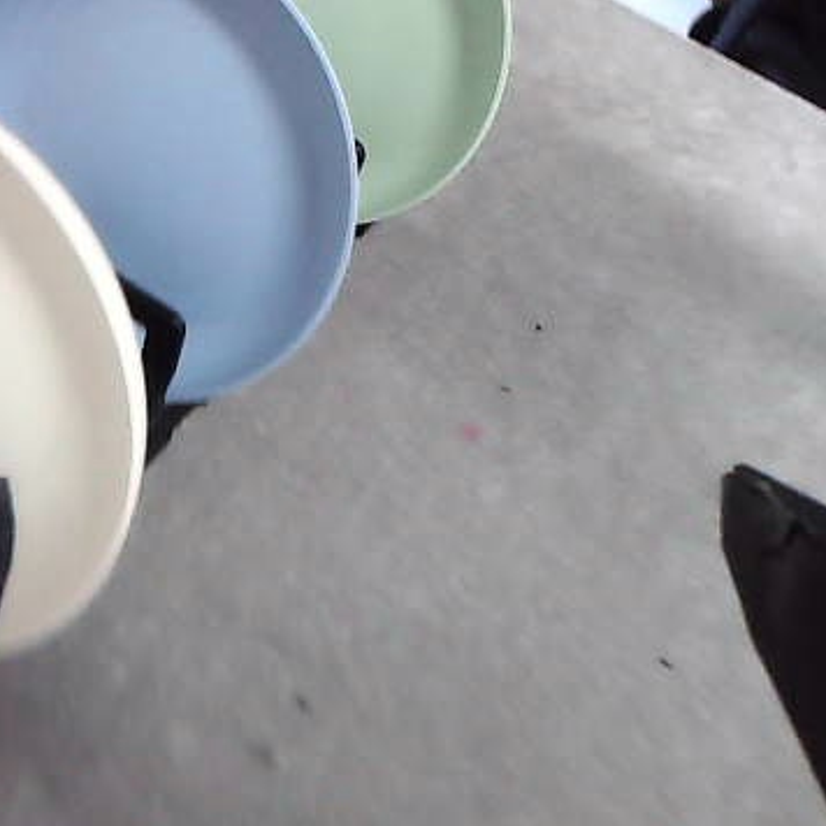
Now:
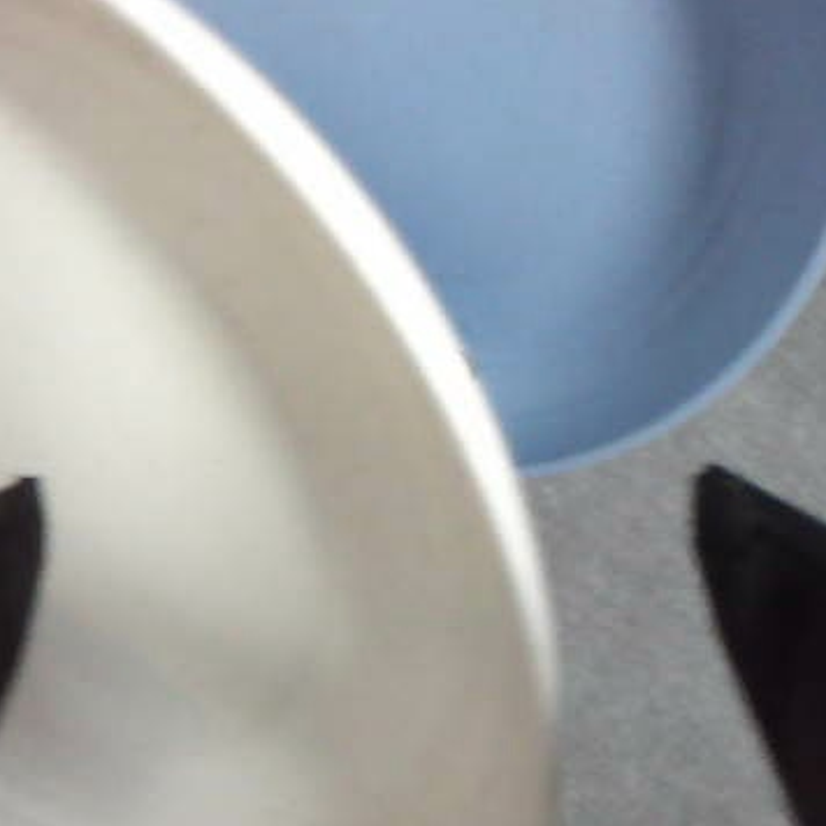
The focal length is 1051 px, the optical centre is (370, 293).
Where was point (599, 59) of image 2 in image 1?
[249, 157]
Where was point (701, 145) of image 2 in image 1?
[296, 200]
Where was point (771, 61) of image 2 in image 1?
[318, 157]
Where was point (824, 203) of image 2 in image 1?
[340, 224]
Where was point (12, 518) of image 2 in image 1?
on the gripper
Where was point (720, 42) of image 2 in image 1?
[299, 148]
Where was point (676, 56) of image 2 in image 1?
[282, 156]
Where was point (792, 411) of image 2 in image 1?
[426, 385]
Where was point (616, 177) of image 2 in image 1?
[261, 220]
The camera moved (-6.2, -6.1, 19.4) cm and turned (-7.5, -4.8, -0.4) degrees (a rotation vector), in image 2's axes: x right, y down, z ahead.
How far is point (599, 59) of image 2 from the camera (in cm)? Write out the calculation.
Same point in image 1: (249, 157)
Lens distortion: small
With the camera's turn undone = (249, 157) rotated by (7.5, 4.8, 0.4) degrees = (337, 15)
Shift in x = 337 - 599 = -262 px
Pixels from centre = 337 - 370 = -33 px
Depth = (focal length * move right - pixels from centre * move ahead) / shift = (1051 * (-6.2) - (-33) * 19.4) / (-262) = (-6516.2 - (-640.2)) / (-262) = -5876 / (-262) = 22.4 cm
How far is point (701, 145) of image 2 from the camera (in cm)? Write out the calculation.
Same point in image 1: (296, 200)
Lens distortion: small
With the camera's turn undone = (296, 200) rotated by (7.5, 4.8, 0.4) degrees = (385, 59)
Shift in x = 385 - 701 = -316 px
Pixels from centre = 385 - 370 = 15 px
Depth = (focal length * move right - pixels from centre * move ahead) / shift = (1051 * (-6.2) - 15 * 19.4) / (-316) = (-6516.2 - 291) / (-316) = -6807.2 / (-316) = 21.5 cm
